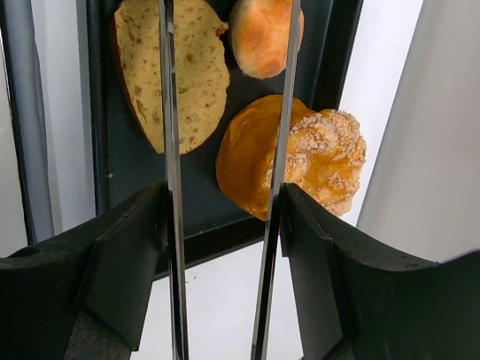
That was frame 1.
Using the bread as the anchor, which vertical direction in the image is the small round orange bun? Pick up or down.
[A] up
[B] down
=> [A]
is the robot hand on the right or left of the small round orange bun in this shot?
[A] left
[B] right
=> [A]
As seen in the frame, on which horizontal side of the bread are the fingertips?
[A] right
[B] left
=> [A]
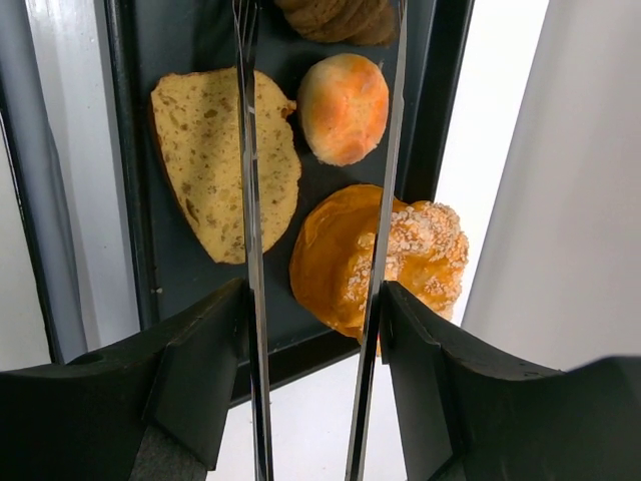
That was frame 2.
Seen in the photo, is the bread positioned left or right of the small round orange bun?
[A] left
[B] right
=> [A]
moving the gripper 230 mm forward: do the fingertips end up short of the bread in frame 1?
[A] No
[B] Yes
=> [A]
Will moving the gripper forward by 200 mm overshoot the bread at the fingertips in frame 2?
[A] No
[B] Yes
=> [B]
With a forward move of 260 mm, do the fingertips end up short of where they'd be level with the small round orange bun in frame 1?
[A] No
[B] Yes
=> [A]
